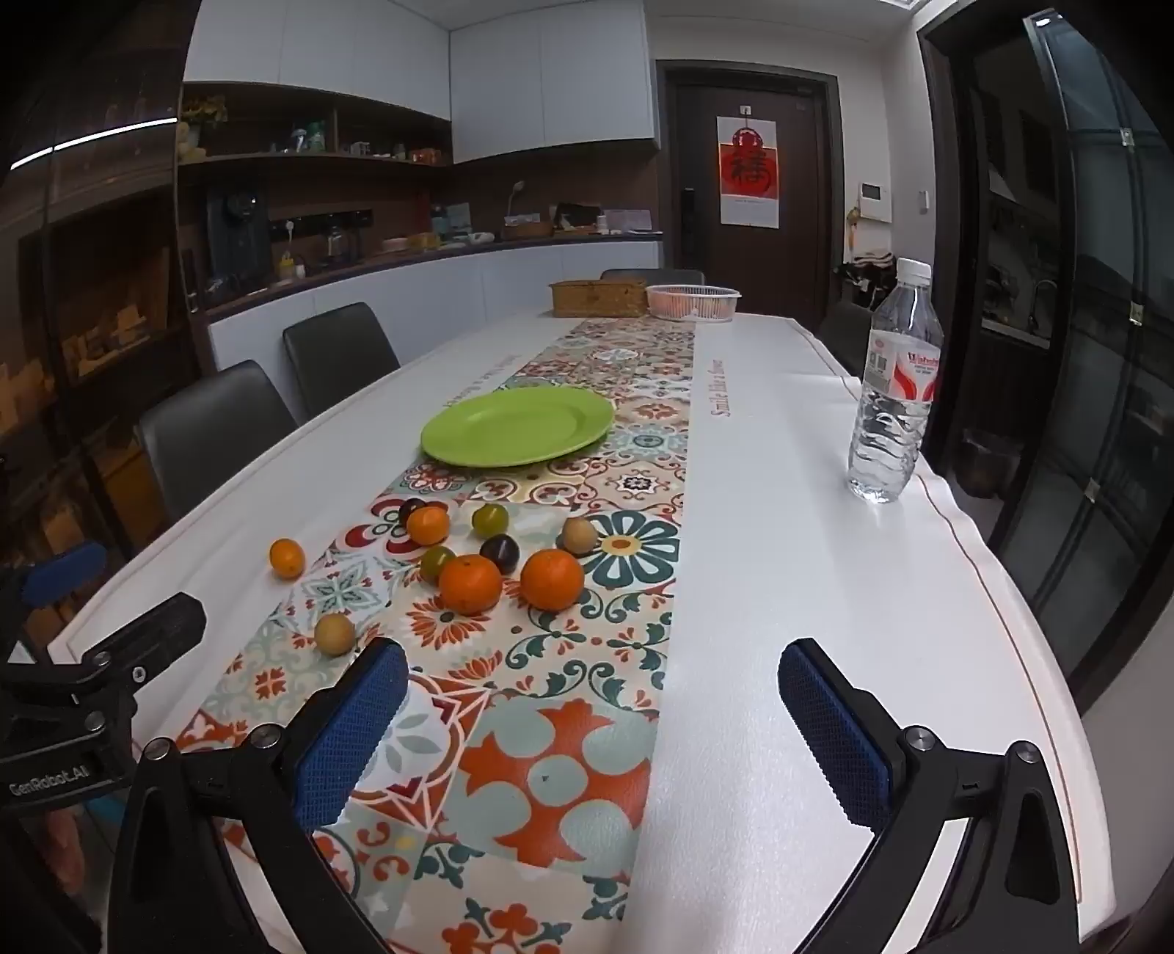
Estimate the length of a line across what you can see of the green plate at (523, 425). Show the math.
Physical size ~ 21.7 cm
Opposite edges: (421, 438), (612, 416)
Apparent size = sqrt((612 - 421)**2 + (438 - 416)**2) = 192 px
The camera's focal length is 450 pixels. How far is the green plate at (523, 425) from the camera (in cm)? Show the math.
Distance = focal length * physical size / apparent size = 450 * 21.7 / 192 = 50.9 cm
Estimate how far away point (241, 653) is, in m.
0.241
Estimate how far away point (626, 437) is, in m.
0.492
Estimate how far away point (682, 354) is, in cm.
79.3
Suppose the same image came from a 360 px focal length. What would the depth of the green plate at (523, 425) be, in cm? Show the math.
Distance = focal length * physical size / apparent size = 360 * 21.7 / 192 = 40.7 cm
